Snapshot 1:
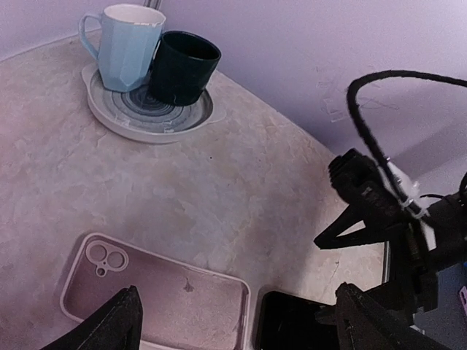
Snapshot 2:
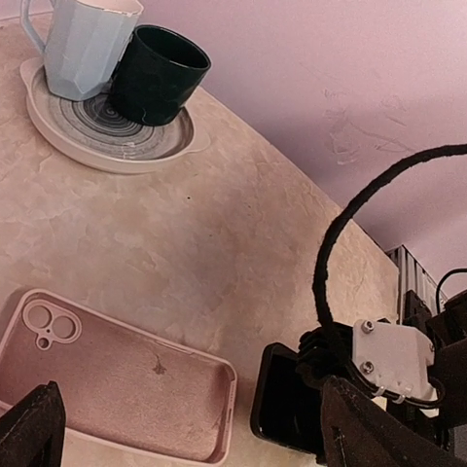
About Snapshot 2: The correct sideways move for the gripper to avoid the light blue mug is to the right.
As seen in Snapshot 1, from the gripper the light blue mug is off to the left.
